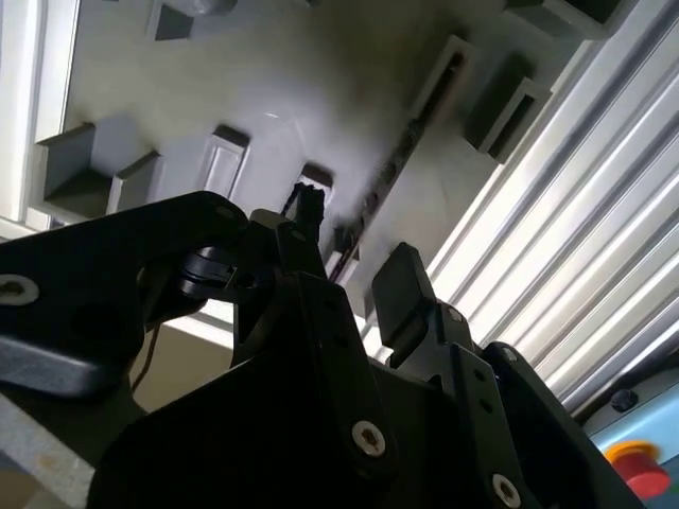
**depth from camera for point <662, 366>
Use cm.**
I'd estimate 28.8 cm.

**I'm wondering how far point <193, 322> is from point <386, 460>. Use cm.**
It's about 24.4 cm.

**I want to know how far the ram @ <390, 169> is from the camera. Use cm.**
The ram @ <390, 169> sits about 21.0 cm away.

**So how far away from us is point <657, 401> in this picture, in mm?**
It's about 259 mm away.

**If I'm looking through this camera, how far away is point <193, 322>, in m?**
Approximately 0.280 m.

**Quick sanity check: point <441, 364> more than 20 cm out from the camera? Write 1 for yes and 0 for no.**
0

